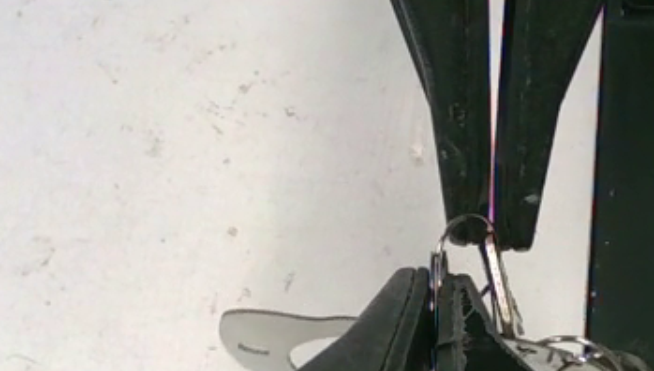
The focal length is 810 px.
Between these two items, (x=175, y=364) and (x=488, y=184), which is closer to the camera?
(x=488, y=184)

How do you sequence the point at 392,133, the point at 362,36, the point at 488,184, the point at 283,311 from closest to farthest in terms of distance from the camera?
the point at 488,184, the point at 283,311, the point at 392,133, the point at 362,36

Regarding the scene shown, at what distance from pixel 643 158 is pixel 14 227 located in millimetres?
355

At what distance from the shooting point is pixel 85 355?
0.450m

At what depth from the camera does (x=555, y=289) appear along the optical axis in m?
0.403

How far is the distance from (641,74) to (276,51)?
218 mm

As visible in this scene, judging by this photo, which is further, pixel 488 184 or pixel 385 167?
pixel 385 167

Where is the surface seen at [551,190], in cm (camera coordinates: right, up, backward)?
(12.2, -0.3, -42.6)

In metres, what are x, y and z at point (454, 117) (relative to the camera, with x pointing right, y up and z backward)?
(0.024, 0.013, -0.148)

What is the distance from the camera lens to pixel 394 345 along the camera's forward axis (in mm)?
105

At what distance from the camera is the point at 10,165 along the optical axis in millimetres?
512

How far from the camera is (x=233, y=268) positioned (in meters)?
0.450

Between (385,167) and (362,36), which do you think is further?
(362,36)

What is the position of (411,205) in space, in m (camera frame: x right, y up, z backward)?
(0.047, -0.011, -0.441)

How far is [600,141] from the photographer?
429 mm

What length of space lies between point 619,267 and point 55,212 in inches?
12.45

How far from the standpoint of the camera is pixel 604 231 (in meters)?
0.407

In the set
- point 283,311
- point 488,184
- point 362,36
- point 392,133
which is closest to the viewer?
point 488,184

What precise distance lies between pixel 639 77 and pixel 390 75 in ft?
0.472

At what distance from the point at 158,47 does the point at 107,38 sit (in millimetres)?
35

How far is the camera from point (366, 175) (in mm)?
456

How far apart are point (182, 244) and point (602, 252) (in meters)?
0.228

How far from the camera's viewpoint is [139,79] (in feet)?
1.699
